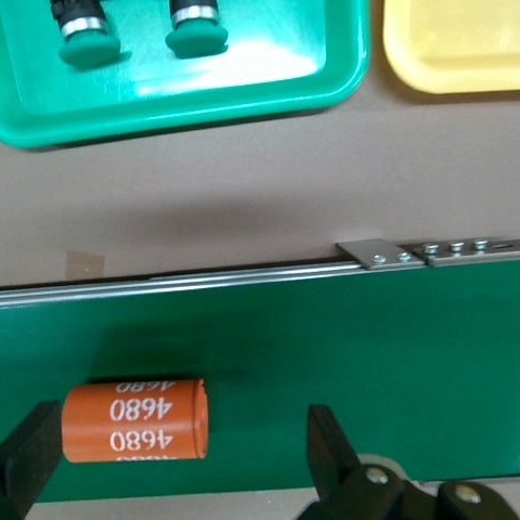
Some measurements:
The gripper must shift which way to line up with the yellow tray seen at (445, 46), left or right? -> right
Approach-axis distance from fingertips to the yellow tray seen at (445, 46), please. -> 13 cm
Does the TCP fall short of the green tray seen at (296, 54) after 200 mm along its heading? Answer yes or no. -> no
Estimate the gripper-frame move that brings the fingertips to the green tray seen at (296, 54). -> right: 7 cm, up: 18 cm, forward: 13 cm
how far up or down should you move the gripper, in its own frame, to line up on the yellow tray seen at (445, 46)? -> up: 19 cm
